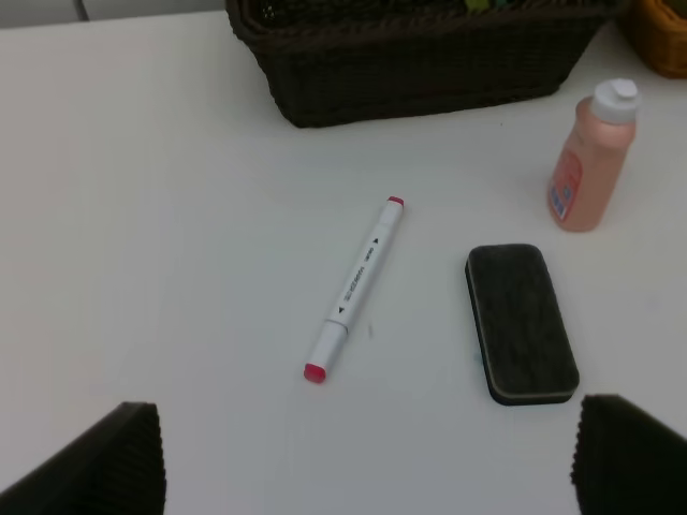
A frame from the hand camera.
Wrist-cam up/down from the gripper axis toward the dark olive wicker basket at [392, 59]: Up.
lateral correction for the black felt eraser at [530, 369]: Right.
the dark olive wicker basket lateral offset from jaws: 3 cm right.
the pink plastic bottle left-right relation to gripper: Right.
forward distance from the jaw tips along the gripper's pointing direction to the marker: 25 cm.
